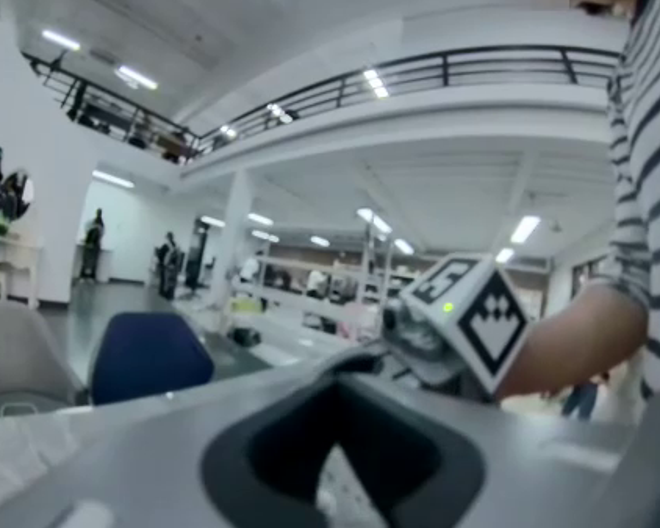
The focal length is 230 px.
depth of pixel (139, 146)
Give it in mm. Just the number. 3848
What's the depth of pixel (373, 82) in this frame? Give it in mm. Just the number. 2690
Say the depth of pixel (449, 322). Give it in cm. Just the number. 12.3
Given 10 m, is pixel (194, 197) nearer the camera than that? yes
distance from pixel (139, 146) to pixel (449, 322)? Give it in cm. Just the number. 607.4
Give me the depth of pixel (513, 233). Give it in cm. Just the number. 334.7
